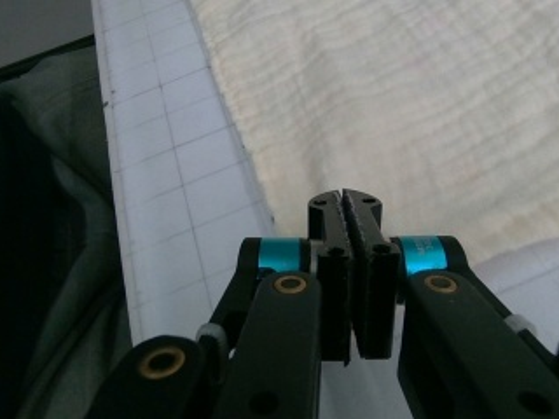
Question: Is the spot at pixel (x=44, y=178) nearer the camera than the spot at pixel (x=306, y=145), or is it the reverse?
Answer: spot at pixel (x=306, y=145)

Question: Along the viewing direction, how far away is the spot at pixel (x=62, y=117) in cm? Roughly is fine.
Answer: 30

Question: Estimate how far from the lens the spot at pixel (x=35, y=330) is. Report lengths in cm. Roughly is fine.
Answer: 22

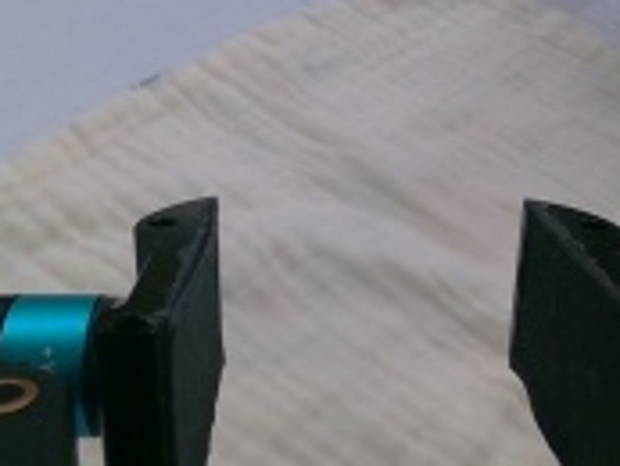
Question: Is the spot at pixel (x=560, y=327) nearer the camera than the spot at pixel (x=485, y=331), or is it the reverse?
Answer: spot at pixel (x=560, y=327)

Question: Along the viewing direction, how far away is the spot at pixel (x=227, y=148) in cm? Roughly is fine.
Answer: 25

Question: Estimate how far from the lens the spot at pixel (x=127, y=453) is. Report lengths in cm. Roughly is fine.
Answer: 8

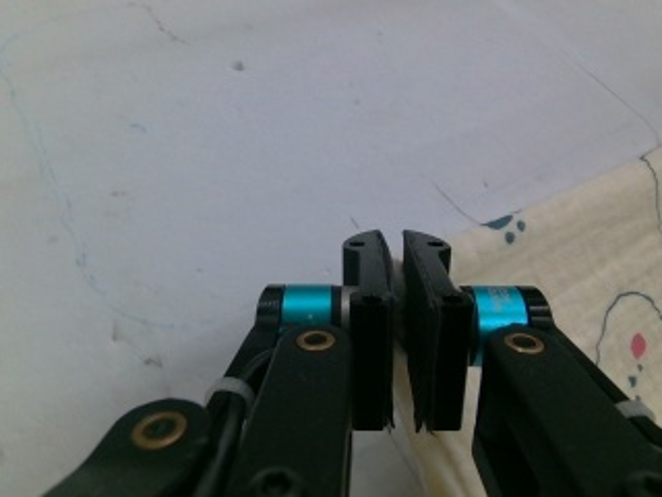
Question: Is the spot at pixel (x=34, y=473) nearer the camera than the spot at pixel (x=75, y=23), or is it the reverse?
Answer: spot at pixel (x=34, y=473)

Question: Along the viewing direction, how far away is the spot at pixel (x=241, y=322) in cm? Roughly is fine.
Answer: 15

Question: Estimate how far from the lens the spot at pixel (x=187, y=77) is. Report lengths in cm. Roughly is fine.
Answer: 21

